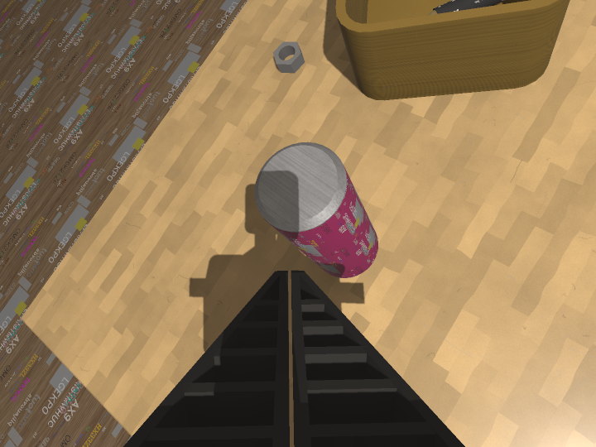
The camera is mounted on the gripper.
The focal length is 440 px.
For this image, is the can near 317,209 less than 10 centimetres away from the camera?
no

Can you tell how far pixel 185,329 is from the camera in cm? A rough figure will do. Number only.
38

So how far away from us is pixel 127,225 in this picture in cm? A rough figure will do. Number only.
43

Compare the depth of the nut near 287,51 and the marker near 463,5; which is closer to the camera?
marker

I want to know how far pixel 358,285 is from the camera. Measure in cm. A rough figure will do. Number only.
35

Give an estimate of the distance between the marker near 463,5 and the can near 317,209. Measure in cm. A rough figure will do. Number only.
26

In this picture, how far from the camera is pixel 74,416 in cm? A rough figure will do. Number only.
109

